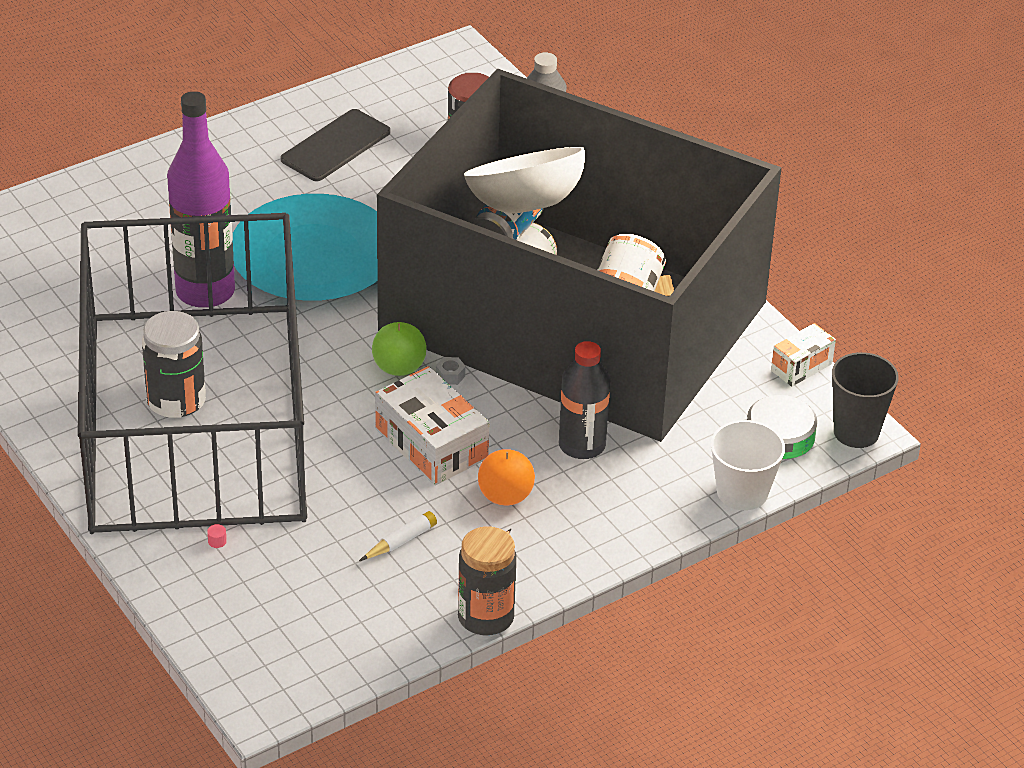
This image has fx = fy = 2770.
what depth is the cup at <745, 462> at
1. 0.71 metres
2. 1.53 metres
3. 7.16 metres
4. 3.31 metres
4. 3.31 metres
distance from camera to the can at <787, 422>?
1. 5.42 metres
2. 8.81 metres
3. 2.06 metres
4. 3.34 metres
4. 3.34 metres
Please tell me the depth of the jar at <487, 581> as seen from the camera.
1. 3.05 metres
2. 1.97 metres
1. 3.05 metres
